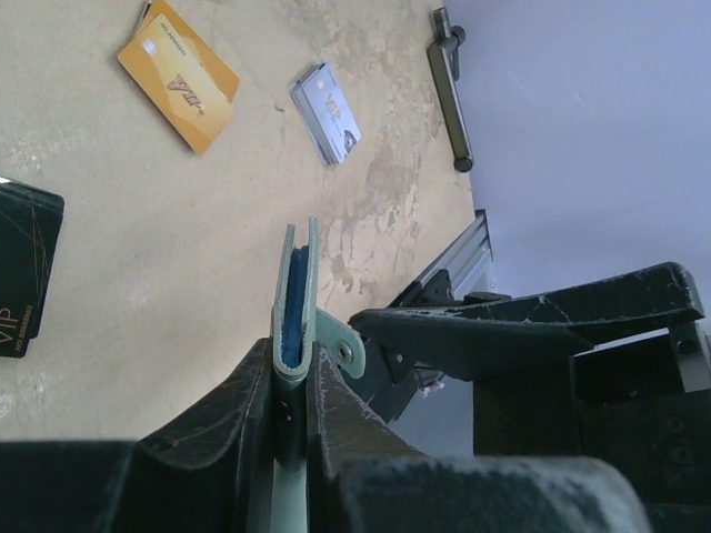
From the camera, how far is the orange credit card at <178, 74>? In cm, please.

The orange credit card at <178, 74> sits about 33.3 cm away.

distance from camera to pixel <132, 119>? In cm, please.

31.5 cm.

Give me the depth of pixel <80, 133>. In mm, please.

It's roughly 285 mm from the lens.

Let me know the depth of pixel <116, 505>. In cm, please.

2.9 cm from the camera.

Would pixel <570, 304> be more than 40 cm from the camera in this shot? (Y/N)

N

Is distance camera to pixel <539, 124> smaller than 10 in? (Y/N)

N

